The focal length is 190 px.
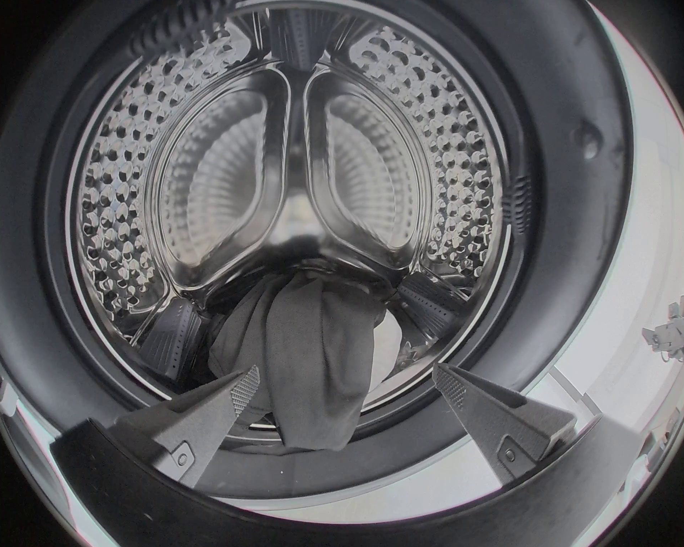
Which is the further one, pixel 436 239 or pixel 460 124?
pixel 436 239

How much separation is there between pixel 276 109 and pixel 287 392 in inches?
12.56

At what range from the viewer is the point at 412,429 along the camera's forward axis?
152 mm

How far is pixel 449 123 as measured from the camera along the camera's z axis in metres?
0.17

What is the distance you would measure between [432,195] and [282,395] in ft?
1.08

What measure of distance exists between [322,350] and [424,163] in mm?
295

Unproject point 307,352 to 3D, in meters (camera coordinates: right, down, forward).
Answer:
(-0.029, 0.068, 0.153)

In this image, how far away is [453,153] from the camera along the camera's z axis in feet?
0.65

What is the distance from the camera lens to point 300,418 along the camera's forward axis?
131 millimetres

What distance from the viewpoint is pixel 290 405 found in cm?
13.3

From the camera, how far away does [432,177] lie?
0.26 meters

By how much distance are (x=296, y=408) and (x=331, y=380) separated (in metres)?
0.04

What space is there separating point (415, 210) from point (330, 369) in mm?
280

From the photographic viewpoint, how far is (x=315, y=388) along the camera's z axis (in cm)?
14.3

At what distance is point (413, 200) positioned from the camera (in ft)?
0.97

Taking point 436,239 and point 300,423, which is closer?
point 300,423

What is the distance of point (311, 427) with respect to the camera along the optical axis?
131 mm

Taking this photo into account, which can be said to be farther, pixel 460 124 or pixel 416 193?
pixel 416 193

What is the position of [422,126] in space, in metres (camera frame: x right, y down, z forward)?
(0.112, -0.205, 0.206)

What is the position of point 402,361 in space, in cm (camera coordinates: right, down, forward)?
(7.8, 11.4, 22.4)

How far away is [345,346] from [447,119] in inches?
11.17
